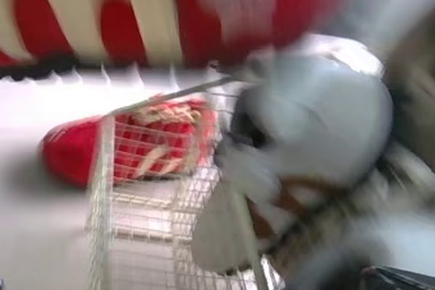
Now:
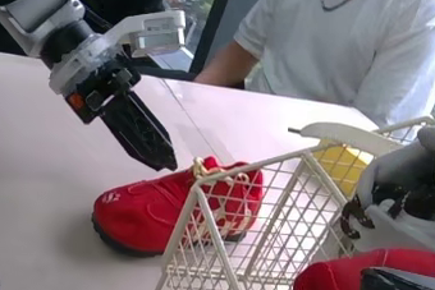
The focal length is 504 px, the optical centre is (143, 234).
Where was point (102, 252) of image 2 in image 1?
[46, 186]
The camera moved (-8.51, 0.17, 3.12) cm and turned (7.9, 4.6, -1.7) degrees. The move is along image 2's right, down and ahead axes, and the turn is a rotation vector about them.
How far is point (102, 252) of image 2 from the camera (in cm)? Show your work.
In image 1: (46, 186)
Lens distortion: small
With the camera's turn undone = (46, 186) rotated by (-7.9, -4.6, 1.7) degrees = (4, 252)
Disparity in x = 4 - 102 = -98 px
Pixels from centre = 4 - 143 = -139 px
Depth = (focal length * move right - pixels from centre * move ahead) / disparity = (504 * (-8.51) - (-139) * 3.12) / (-98) = (-4289.04 - (-433.68)) / (-98) = -3855.36 / (-98) = 39.3 cm
